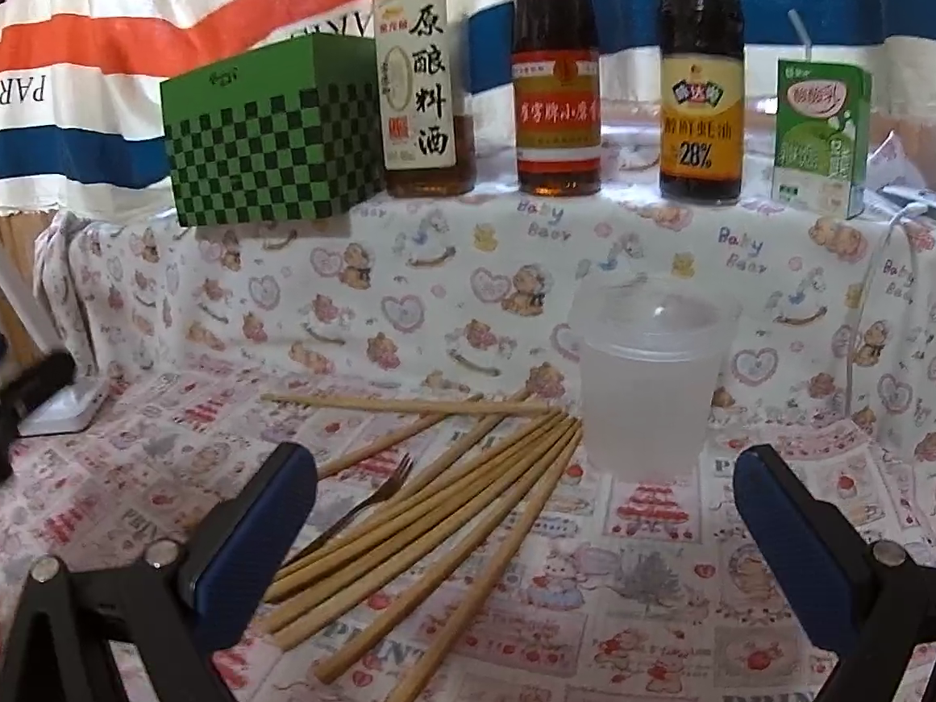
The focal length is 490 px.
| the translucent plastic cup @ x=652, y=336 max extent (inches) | 5 |
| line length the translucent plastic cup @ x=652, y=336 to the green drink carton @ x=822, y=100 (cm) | 21 |
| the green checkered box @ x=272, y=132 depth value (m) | 0.30 |
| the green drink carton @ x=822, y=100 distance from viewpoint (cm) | 27 |
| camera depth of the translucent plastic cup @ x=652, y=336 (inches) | 9 |
